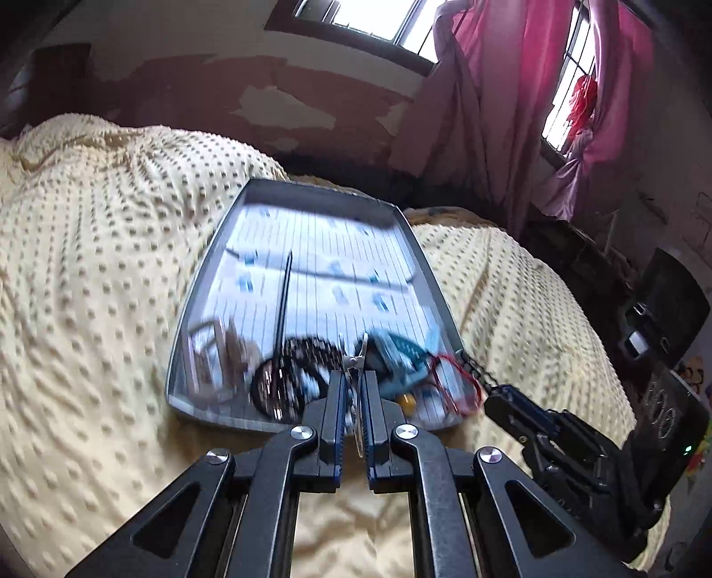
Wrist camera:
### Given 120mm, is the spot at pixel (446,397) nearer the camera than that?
no

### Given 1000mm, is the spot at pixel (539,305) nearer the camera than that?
yes

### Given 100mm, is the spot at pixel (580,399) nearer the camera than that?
no

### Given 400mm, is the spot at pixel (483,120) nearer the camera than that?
no

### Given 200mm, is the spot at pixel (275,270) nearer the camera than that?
no

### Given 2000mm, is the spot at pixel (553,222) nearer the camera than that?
yes

